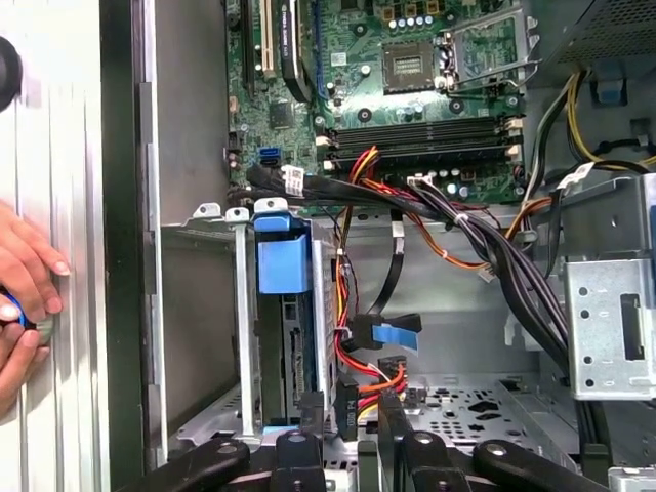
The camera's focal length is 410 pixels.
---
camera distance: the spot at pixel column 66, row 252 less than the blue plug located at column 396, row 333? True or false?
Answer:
false
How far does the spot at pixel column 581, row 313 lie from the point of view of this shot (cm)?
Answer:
17.8 cm
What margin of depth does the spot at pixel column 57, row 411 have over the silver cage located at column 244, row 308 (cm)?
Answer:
18.7 cm
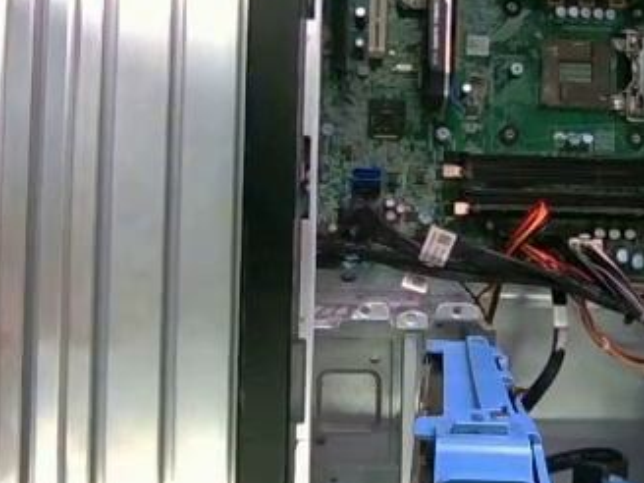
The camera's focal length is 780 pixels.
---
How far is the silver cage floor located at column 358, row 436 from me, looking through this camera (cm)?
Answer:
45.5 cm
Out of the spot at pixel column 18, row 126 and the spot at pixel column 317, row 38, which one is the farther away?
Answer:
the spot at pixel column 18, row 126
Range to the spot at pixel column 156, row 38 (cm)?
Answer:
47.4 cm
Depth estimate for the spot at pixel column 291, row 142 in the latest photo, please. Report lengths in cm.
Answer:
29.2 cm
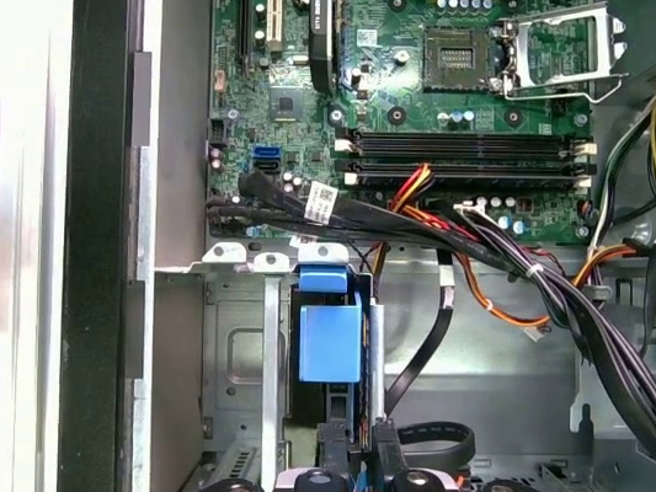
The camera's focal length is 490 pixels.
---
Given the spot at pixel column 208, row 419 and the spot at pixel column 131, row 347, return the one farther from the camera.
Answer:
the spot at pixel column 208, row 419
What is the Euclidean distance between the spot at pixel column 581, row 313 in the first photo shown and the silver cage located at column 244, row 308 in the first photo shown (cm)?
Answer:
15.7 cm
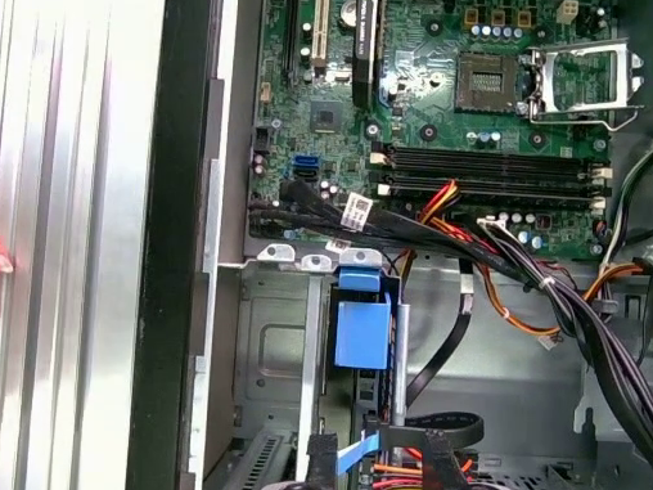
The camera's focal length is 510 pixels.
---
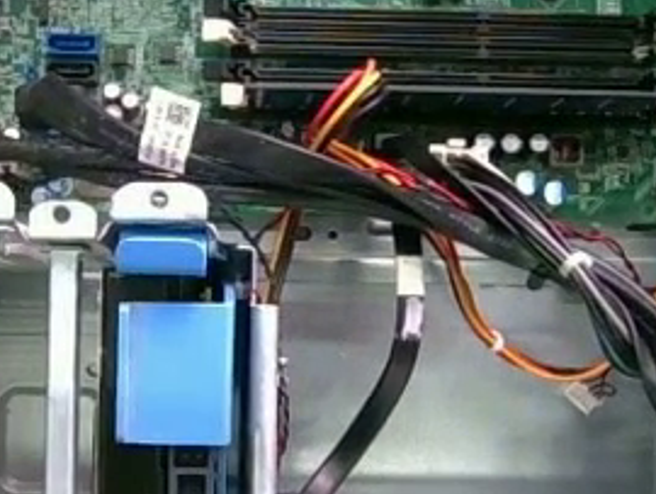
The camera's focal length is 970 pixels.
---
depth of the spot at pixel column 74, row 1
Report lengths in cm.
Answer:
31.7 cm
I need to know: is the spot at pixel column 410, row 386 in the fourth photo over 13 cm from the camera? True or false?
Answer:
true
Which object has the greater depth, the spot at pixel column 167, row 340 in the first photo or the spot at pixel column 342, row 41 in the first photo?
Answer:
the spot at pixel column 342, row 41 in the first photo
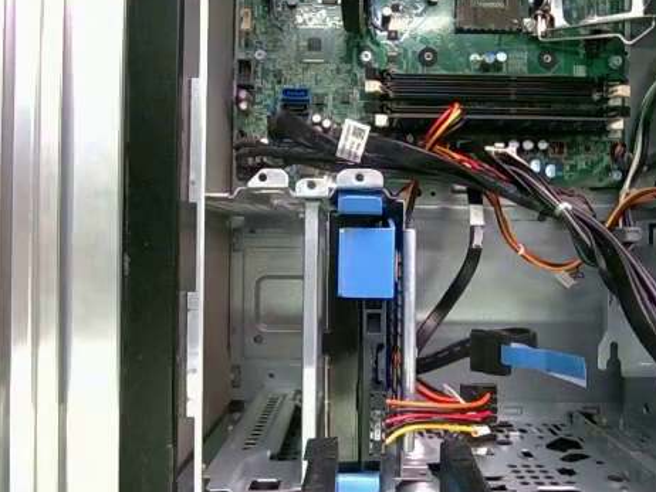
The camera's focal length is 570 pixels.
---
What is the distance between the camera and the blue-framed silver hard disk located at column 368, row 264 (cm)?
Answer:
21.0 cm
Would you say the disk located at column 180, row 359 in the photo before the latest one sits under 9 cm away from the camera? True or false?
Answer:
false
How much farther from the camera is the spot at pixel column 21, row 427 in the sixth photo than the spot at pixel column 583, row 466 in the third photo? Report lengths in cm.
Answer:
6.5 cm
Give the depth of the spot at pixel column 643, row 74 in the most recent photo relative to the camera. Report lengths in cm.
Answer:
35.1 cm
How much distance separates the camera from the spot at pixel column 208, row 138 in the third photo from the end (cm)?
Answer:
20.0 cm
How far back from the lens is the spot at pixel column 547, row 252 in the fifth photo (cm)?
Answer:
26.2 cm
